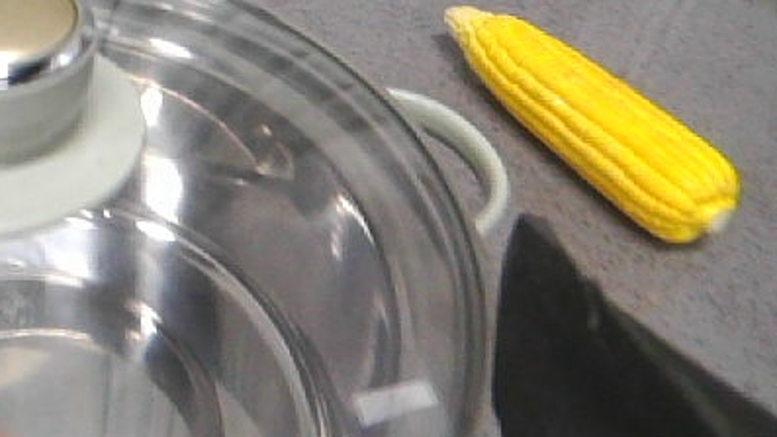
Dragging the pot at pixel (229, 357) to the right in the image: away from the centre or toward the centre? toward the centre
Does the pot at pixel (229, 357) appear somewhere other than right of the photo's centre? yes
